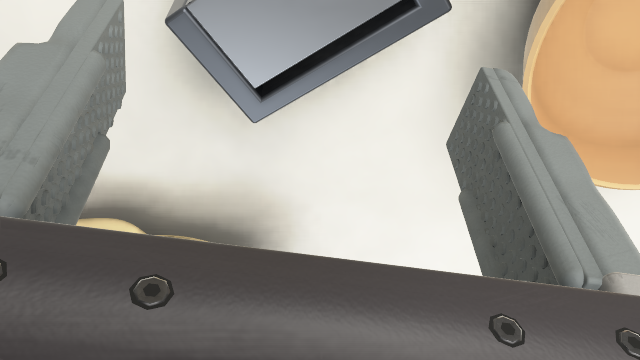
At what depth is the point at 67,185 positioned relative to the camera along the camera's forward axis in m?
0.11

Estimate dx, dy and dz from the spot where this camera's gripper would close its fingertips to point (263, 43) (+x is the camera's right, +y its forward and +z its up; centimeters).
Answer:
(-1.8, 7.1, 2.8)

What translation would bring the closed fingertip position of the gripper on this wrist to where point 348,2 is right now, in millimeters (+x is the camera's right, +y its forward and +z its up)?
(16, 60, 41)

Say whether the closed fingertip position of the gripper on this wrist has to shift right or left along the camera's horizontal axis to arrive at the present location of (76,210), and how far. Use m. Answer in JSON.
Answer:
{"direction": "left", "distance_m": 0.045}

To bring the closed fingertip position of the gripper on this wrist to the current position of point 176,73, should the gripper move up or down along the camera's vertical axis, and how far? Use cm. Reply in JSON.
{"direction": "up", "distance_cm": 2.9}

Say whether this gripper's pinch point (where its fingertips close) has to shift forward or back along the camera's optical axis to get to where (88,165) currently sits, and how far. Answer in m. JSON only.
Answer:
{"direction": "back", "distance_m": 0.031}

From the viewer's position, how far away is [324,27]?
0.22 m

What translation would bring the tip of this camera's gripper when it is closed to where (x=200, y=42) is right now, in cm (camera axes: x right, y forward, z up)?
(-4.4, 7.0, 2.8)

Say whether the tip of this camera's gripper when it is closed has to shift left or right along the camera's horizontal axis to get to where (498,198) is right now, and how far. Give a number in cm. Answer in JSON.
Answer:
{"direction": "right", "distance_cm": 4.8}

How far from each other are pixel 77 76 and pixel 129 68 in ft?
0.64

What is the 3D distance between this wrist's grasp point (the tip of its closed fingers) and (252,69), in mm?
84

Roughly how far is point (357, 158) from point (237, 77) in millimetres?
119

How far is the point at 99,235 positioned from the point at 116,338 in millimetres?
15

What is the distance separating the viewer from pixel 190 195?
13.69 inches

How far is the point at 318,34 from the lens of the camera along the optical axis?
0.22m

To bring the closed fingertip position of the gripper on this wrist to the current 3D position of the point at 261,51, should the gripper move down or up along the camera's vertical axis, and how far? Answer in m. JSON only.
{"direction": "up", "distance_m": 0.025}

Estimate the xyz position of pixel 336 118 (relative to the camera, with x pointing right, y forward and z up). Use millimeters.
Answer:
(10, 311, 35)

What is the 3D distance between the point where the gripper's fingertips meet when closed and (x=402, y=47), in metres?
0.15

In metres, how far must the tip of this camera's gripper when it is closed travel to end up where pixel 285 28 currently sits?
0.07

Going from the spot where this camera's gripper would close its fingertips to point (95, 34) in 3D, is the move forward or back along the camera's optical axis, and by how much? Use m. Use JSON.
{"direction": "back", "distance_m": 0.032}
